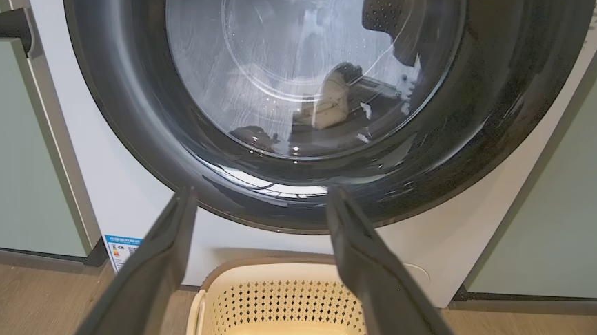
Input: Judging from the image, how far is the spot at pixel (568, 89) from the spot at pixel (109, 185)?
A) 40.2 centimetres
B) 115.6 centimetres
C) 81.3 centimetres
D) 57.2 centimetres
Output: D
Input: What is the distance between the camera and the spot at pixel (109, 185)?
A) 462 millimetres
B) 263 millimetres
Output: A
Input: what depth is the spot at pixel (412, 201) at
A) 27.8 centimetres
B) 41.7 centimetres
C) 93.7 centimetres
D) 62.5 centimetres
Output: B
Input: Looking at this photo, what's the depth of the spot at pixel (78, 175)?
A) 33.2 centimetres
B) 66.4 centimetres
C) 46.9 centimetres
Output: C
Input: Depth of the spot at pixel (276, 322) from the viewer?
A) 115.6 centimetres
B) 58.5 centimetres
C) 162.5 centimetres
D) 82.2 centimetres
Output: B
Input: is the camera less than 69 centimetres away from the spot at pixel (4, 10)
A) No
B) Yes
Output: B
